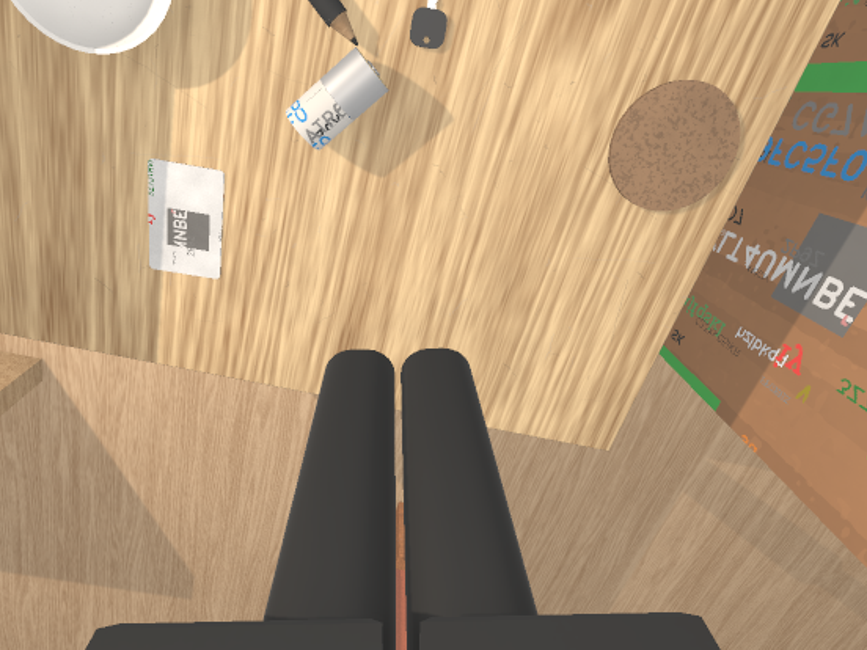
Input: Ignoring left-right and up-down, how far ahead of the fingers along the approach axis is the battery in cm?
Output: 24cm
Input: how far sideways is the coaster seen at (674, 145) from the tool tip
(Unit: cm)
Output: right: 20cm
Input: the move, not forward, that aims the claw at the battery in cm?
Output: left: 4cm; up: 4cm
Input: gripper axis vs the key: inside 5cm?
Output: no
